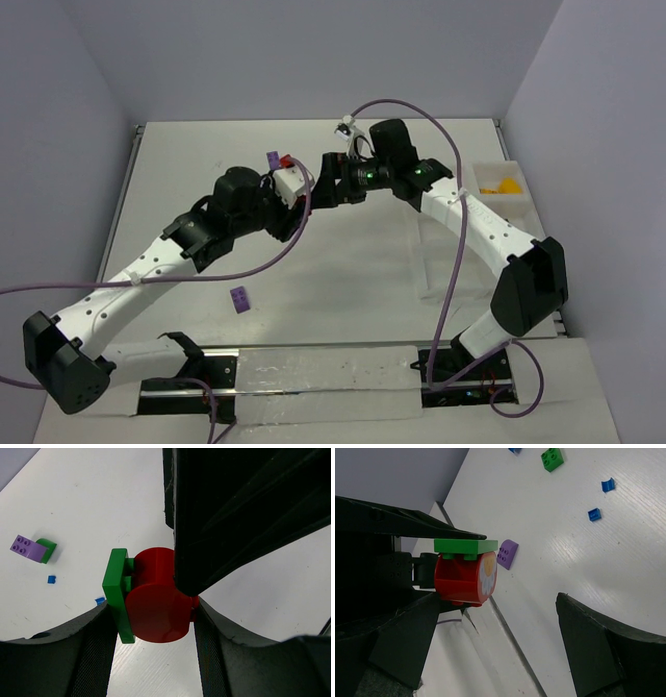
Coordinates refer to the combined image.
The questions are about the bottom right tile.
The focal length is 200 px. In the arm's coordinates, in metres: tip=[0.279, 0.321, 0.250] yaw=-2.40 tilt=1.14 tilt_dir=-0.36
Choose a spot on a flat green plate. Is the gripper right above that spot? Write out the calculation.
Flat green plate: at (464, 545)
Where the gripper would land: (608, 591)
Offset right in the image ~ -0.004 m
Offset up in the image ~ 0.035 m
Image right, in the arm's axes = (cos(yaw), sin(yaw)) = (cos(-2.40), sin(-2.40)) = (-0.737, -0.675)
Image up, in the arm's axes = (-sin(yaw), cos(yaw)) = (0.675, -0.737)
Move = offset right * image right + offset up * image up = -0.004 * (-0.737, -0.675) + 0.035 * (0.675, -0.737) = (0.027, -0.023) m
Goal = tip + move = (0.279, 0.321) + (0.027, -0.023) = (0.306, 0.298) m
Length of the move = sqrt(0.027**2 + (-0.023)**2) = 0.035 m
Lined up (within 0.02 m)? 0.035 >= 0.02, so no
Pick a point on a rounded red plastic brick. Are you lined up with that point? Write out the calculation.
Rounded red plastic brick: at (459, 580)
Where the gripper would land: (608, 591)
Offset right in the image ~ -0.013 m
Offset up in the image ~ 0.011 m
Image right, in the arm's axes = (cos(yaw), sin(yaw)) = (cos(-2.40), sin(-2.40)) = (-0.737, -0.675)
Image up, in the arm's axes = (-sin(yaw), cos(yaw)) = (0.675, -0.737)
Move = offset right * image right + offset up * image up = -0.013 * (-0.737, -0.675) + 0.011 * (0.675, -0.737) = (0.017, 0.001) m
Goal = tip + move = (0.279, 0.321) + (0.017, 0.001) = (0.296, 0.322) m
Length of the move = sqrt(0.017**2 + 0.001**2) = 0.017 m
Lined up (within 0.02 m)? 0.017 < 0.02, so yes
